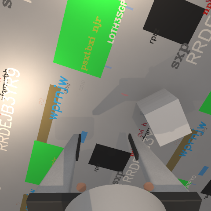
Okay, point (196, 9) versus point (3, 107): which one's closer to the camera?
Going with point (196, 9).
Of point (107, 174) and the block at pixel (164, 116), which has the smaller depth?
The block at pixel (164, 116) is closest.
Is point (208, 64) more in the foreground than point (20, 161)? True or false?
true
